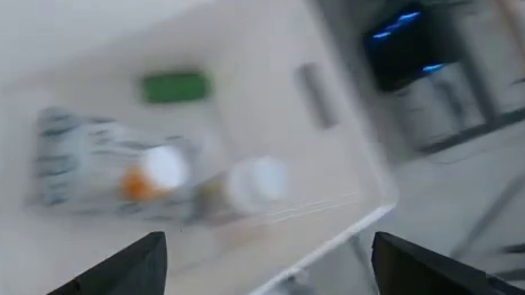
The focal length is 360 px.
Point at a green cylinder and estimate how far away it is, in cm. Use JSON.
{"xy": [175, 86], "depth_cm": 50.9}
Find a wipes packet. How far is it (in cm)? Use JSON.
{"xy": [89, 165], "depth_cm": 38.2}
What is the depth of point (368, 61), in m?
2.764
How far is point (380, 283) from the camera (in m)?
0.101
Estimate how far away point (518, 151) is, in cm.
404.2
